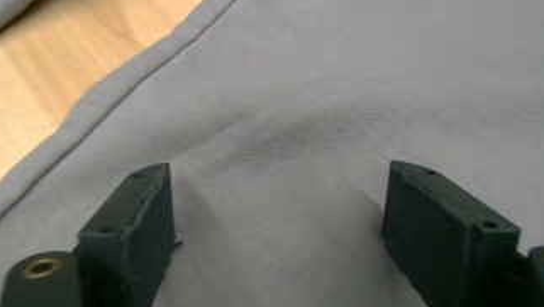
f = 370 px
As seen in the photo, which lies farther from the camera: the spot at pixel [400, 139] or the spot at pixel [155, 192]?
spot at pixel [400, 139]
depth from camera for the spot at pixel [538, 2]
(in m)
0.17
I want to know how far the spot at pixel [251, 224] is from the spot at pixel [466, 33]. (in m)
0.12
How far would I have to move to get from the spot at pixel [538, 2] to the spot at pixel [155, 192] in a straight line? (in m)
0.18
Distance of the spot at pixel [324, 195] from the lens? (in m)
0.12
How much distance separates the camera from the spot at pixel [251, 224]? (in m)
0.12
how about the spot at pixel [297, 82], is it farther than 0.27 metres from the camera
No.
